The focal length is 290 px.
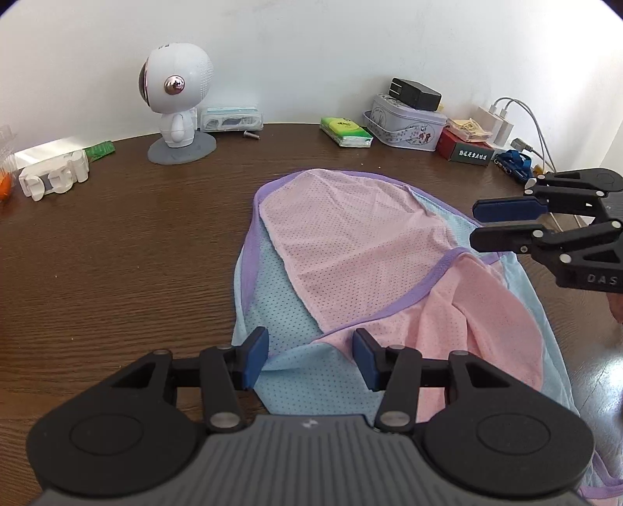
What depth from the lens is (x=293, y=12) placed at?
0.272 metres

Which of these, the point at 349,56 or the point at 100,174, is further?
the point at 349,56

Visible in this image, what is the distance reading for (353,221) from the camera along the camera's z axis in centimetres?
25.5

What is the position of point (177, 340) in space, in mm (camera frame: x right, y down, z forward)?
(-81, 47, 160)

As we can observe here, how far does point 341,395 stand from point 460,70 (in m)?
0.534

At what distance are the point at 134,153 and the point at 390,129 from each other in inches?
13.64

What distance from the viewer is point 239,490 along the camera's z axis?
37 mm

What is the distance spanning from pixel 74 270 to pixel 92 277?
2.3cm

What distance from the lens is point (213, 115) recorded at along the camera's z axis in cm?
32.0

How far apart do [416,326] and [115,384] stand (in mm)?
172

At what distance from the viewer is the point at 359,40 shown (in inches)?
12.65

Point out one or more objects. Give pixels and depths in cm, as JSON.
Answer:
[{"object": "dark brown wooden table", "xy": [116, 253], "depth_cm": 19.4}, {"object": "white astronaut figurine", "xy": [177, 104], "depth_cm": 24.2}, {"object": "grey printed tin", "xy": [405, 122], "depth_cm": 36.3}, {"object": "green tissue pack", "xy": [346, 131], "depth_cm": 35.5}]

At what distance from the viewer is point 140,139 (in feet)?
1.044

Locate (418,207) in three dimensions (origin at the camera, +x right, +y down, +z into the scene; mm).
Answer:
(113, -58, 288)

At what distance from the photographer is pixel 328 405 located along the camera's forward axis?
0.481 ft

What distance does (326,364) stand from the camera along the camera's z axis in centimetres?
16.2

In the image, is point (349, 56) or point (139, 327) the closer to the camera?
point (139, 327)

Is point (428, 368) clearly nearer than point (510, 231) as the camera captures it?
Yes
